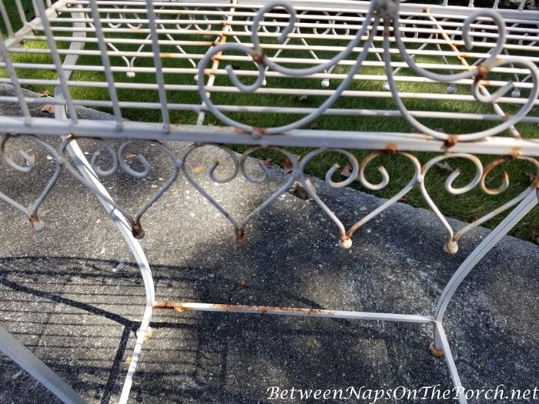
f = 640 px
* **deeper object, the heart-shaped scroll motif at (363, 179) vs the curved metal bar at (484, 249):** curved metal bar
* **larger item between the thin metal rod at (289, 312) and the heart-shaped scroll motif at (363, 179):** thin metal rod
